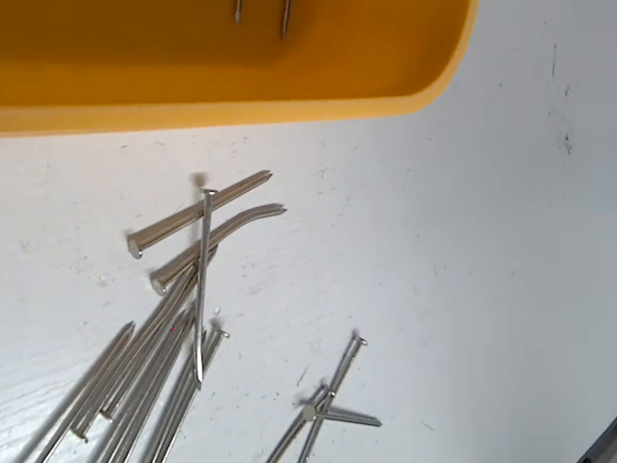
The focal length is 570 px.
Which sits in front relative to the camera, the spot at column 219, row 146 or the spot at column 134, row 157? Answer: spot at column 134, row 157
What is the depth value of the spot at column 355, row 211 in centimetres? Round it. Number only. Answer: 30
what's the real distance the spot at column 134, row 157 to the spot at column 157, row 369
Use centimetres. Round it. Number only. Answer: 7
Quick one: depth of the spot at column 157, row 369 in centimetres? Round it. Number only. Answer: 21
Between the spot at column 2, row 291 and the spot at column 95, row 401, which is further from where the shot was taken? Answer: spot at column 95, row 401
the camera and the spot at column 88, row 267 less than 40 cm apart? (yes/no) Answer: Yes.
What is the direct line distance between the spot at column 95, row 401 and the spot at column 355, row 211 in centimetres? Round it. Number only. Answer: 16
